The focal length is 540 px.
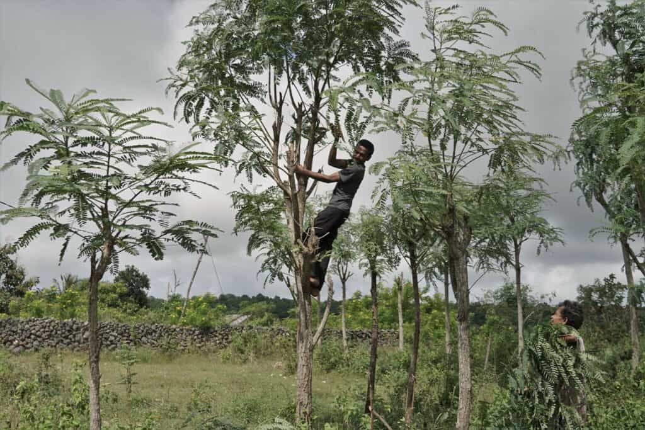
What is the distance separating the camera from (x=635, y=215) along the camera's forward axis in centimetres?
1120

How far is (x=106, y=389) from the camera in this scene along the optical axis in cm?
984

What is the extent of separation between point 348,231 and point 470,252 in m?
2.82

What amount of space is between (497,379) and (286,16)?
7896 mm

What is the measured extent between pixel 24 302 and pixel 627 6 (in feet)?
68.9

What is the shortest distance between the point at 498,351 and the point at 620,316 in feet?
16.2

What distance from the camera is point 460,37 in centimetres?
610

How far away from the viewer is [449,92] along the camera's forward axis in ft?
18.3

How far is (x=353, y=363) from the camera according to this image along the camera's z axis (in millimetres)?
13711

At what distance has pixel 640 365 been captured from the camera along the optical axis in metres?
10.7

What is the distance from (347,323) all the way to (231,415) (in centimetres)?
1342

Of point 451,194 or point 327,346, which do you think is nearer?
point 451,194

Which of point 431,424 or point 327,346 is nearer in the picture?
point 431,424

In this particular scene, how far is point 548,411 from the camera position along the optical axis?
5.12 meters

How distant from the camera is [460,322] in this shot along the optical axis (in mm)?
6035

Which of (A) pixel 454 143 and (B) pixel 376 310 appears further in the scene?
(B) pixel 376 310

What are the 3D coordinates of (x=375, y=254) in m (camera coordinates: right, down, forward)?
(0.81, 0.61, 8.23)

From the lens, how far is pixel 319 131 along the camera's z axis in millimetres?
6863

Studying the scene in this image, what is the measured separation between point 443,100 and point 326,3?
6.83ft

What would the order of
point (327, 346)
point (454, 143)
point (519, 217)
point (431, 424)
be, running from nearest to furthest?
point (454, 143), point (431, 424), point (519, 217), point (327, 346)

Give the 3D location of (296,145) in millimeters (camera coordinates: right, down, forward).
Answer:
(-310, -842, 6512)

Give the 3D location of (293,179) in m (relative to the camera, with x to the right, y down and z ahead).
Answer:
(-0.34, -0.41, 6.22)

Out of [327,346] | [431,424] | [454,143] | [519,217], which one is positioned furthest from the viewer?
[327,346]
